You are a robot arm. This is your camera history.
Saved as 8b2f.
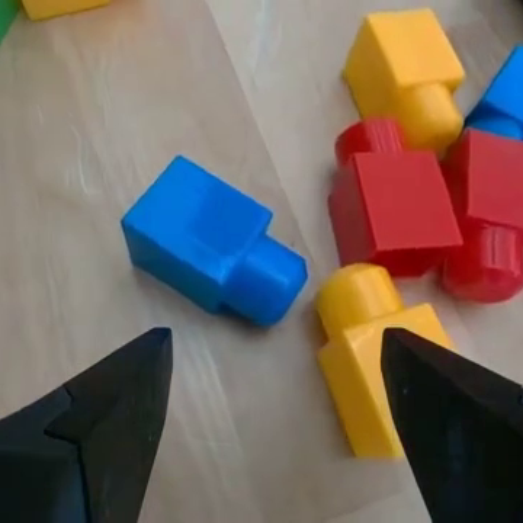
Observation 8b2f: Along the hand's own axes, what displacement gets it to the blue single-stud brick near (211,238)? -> left: 1.7 centimetres, up: 1.2 centimetres, forward: 4.4 centimetres
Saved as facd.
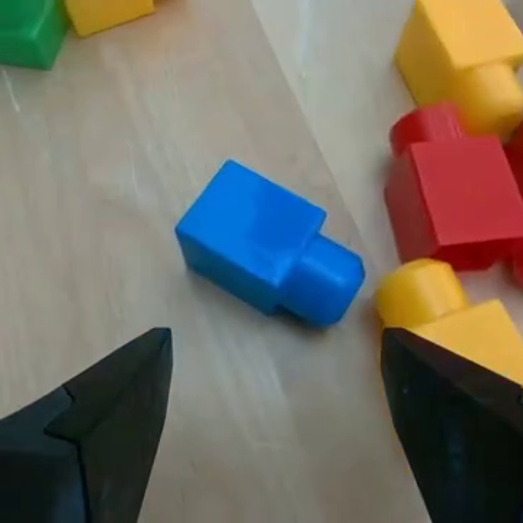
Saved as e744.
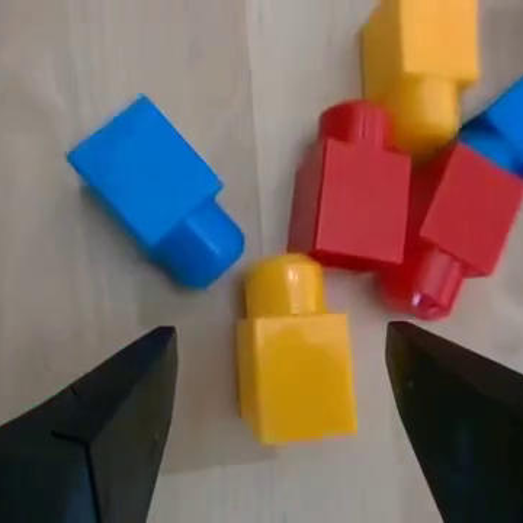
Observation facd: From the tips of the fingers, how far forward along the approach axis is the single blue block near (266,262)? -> 3.9 centimetres
